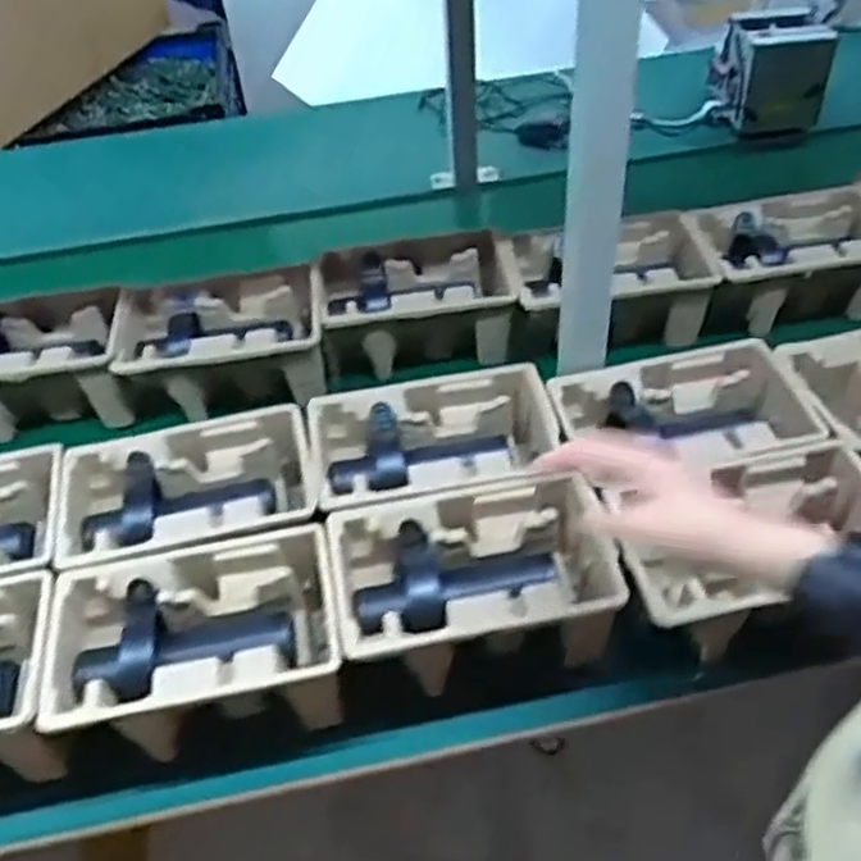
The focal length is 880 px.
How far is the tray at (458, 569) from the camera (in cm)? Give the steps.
Edge pixels: (337, 593), (611, 542)
Actual size ≈ 23.2 cm
Apparent size = √((611 − 337)² + (593 − 542)²) = 279 px
Depth = focal length × actual size / apparent size = 880 × 23.2 / 279 = 73.2 cm
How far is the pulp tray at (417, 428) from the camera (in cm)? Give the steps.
Edge pixels: (314, 456), (553, 410)
Actual size ≈ 23.1 cm
Apparent size = √((553 − 314)² + (456 − 410)²) = 243 px
Depth = focal length × actual size / apparent size = 880 × 23.1 / 243 = 83.7 cm
